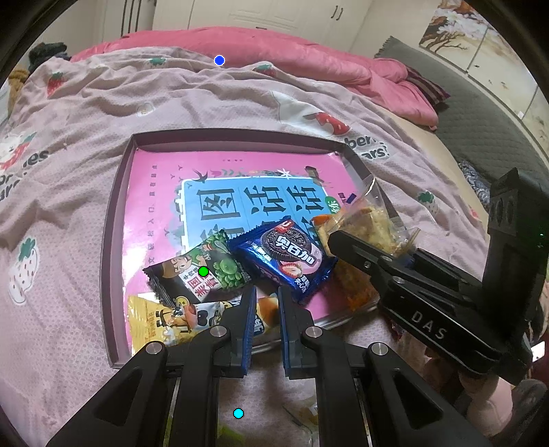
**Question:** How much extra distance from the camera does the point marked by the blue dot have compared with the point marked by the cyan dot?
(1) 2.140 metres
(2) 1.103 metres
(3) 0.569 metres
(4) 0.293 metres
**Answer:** 4

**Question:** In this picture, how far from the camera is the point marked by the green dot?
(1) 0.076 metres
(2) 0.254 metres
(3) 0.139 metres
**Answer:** 3

